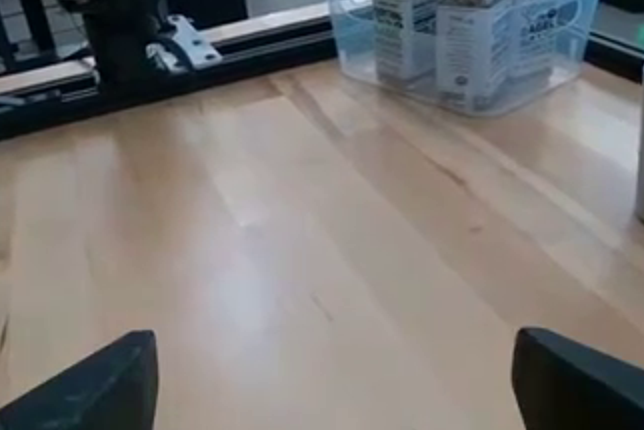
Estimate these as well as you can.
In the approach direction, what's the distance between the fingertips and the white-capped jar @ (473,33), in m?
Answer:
0.393 m.
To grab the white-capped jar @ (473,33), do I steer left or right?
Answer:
Right.
